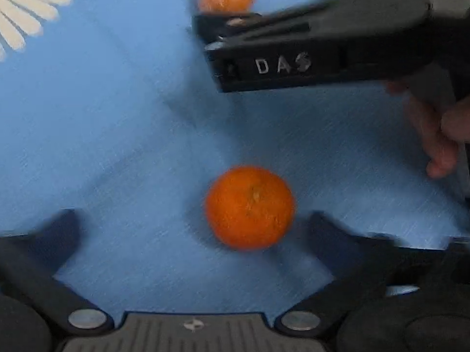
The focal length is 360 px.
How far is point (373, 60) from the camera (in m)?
0.102
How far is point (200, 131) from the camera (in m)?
0.170
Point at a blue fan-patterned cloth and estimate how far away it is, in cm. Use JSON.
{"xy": [10, 63], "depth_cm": 19.0}
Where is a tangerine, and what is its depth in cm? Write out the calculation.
Location: (249, 205)
Edge pixels: (209, 189), (288, 228)
Span in the image = √((288 − 209)² + (228 − 189)²) = 88 px
Physical span ≈ 3.5 cm
Distance from the camera = focal length × physical span ÷ span in the image = 360 × 3.5 ÷ 88 = 14.3 cm
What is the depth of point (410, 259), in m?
0.079
